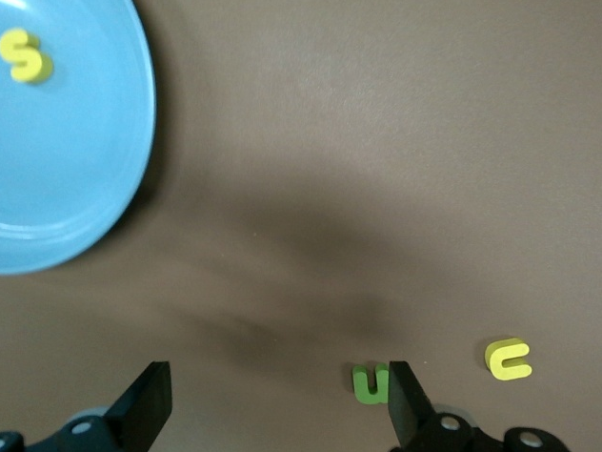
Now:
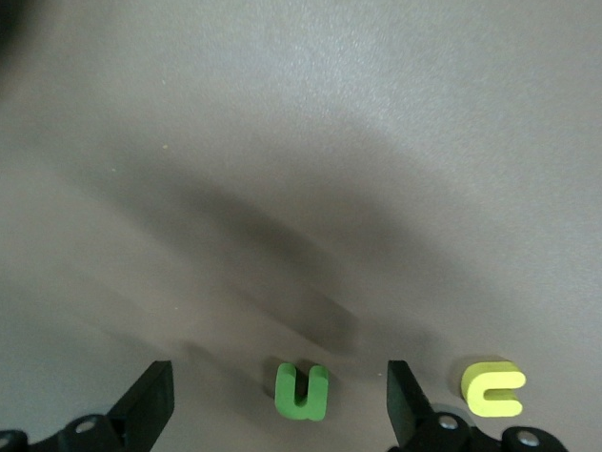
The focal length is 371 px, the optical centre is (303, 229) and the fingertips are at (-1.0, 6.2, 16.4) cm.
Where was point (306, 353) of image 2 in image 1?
[370, 354]
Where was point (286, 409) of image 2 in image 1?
[363, 398]
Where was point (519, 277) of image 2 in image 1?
[509, 273]
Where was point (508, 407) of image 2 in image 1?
[521, 370]
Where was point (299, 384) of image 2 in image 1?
[370, 378]
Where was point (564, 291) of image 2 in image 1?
[545, 280]
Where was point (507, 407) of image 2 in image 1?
[520, 370]
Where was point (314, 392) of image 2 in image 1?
[381, 382]
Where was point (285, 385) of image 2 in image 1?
[360, 381]
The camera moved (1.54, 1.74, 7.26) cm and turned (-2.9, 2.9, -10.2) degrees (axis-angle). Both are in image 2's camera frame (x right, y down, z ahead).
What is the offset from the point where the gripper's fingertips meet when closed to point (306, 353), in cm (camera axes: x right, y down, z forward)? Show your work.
In image 1: (370, 354)
Lens distortion: small
With the camera's turn undone = (370, 354) rotated by (2.9, -2.9, 10.2) degrees = (329, 341)
Shift in x = 329 - 306 = 23 px
Pixels from centre = 329 - 303 = 26 px
Depth = (focal length * move right - pixels from centre * move ahead) / shift = (371 * 1.54 - 26 * 7.26) / 23 = (571.34 - 188.76) / 23 = 382.58 / 23 = 16.6 cm
Right of the camera = (x - centre x) * depth / focal length = (306 - 303) * 16.6 / 371 = 0.1 cm
Down from the camera = (y - centre y) * depth / focal length = (353 - 229) * 16.6 / 371 = 5.5 cm
Offset = (right, down, depth) - fingertips = (0.1, 5.5, 16.6) - (-1.0, 6.2, 16.4) = (1.1, -0.7, 0.2) cm
Would closing now pinch that exact spot? yes
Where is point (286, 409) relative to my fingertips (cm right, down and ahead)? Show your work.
In image 1: (363, 398)
Lens distortion: small
With the camera's turn undone = (363, 398) rotated by (2.9, -2.9, 10.2) degrees = (315, 381)
Shift in x = 315 - 286 = 29 px
Pixels from centre = 315 - 303 = 12 px
Depth = (focal length * move right - pixels from centre * move ahead) / shift = (371 * 1.54 - 12 * 7.26) / 29 = (571.34 - 87.12) / 29 = 484.22 / 29 = 16.7 cm
Right of the camera = (x - centre x) * depth / focal length = (286 - 303) * 16.7 / 371 = -0.8 cm
Down from the camera = (y - centre y) * depth / focal length = (409 - 229) * 16.7 / 371 = 8.1 cm
Offset = (right, down, depth) - fingertips = (-0.8, 8.1, 16.7) - (-1.0, 6.2, 16.4) = (0.2, 1.9, 0.3) cm
Would closing now pinch that exact spot? no
